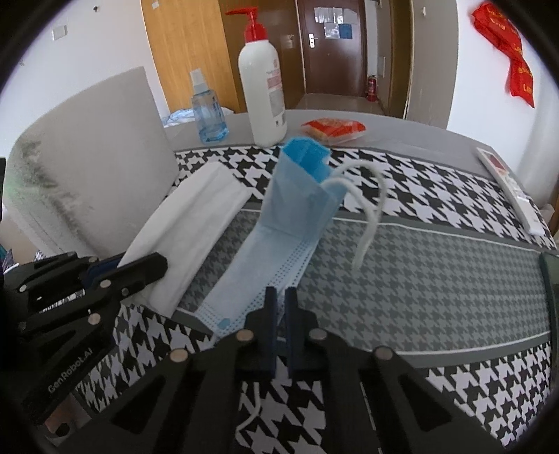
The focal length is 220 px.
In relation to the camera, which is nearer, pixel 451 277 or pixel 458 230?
pixel 451 277

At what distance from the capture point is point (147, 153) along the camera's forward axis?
0.585ft

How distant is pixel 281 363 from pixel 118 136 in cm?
22.1

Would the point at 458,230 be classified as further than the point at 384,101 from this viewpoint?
No

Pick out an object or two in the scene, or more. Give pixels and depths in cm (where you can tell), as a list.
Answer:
- white power strip [510, 185]
- white tissue [189, 238]: 14.2 cm
- blue masks [280, 224]: 15.2 cm

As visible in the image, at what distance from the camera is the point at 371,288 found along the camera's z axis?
0.132 meters

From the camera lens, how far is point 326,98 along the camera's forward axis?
2.736 meters

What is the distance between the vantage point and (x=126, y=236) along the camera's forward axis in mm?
165

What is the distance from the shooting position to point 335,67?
2.512 meters

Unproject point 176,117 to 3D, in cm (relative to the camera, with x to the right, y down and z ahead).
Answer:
(-73.2, -84.8, 121.2)

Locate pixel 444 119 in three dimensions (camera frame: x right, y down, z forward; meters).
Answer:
(0.938, -0.673, 0.808)

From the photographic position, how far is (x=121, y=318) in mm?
134

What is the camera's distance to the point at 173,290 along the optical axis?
134 mm

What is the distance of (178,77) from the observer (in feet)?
3.370

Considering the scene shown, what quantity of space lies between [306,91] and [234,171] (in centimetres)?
364.6

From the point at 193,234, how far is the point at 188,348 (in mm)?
79

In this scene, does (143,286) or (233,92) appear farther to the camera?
(233,92)

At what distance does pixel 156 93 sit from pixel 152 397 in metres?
1.700
